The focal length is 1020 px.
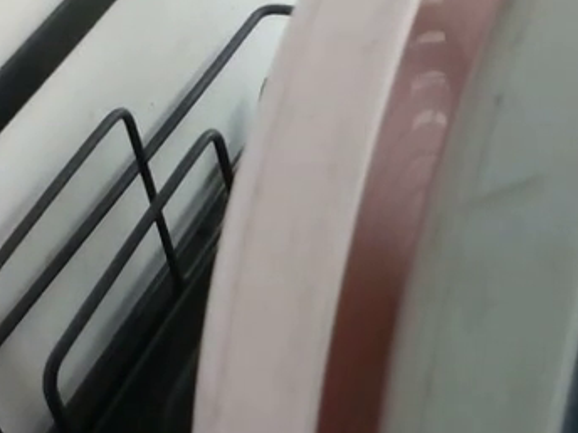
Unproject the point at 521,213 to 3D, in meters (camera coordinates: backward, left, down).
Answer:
(-0.108, -0.024, 0.000)

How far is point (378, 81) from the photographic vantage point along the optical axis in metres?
0.113

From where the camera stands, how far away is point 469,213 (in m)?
0.112

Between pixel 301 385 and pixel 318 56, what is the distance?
3.8 cm

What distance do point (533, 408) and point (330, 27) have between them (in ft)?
0.161

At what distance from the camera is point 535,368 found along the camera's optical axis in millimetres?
105

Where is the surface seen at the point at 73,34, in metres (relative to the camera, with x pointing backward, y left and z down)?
(-0.252, 0.053, -0.045)

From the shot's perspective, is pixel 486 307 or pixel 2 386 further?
pixel 2 386

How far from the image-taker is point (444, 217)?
0.374 feet

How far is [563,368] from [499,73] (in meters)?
0.034

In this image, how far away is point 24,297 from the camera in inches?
10.23

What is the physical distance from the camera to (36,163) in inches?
9.95

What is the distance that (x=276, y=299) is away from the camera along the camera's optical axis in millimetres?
115

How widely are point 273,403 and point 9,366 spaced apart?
0.545 ft

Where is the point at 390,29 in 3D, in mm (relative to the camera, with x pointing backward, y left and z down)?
(-115, -11, -20)

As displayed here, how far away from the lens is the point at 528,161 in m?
0.109

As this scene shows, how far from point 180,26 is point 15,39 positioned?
0.069m

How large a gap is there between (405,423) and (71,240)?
0.570ft

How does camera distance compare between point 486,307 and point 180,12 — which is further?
point 180,12

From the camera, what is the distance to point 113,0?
0.869 feet
